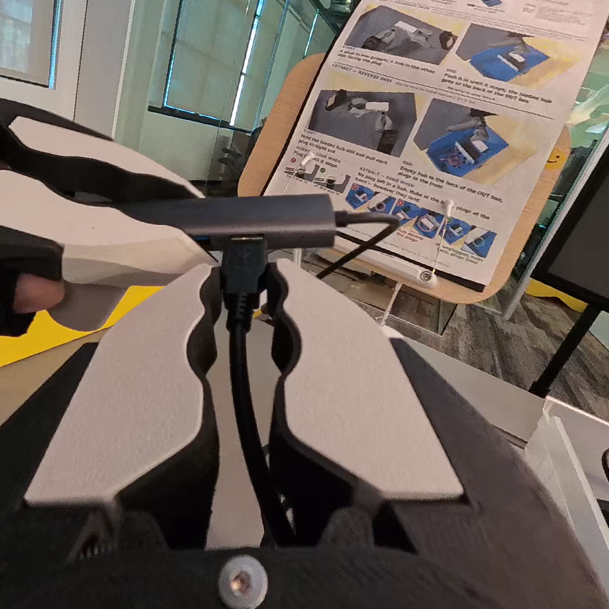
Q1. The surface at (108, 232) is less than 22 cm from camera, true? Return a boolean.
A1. True

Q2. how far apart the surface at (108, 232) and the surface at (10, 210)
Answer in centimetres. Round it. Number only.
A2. 3

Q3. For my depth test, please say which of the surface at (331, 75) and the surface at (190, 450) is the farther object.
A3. surface at (331, 75)

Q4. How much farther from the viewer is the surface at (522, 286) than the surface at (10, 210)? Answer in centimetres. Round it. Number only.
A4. 374

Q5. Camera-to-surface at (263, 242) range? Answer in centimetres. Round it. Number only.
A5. 14

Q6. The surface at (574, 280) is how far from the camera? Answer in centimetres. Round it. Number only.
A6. 96

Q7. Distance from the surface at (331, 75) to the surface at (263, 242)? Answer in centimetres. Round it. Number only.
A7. 48

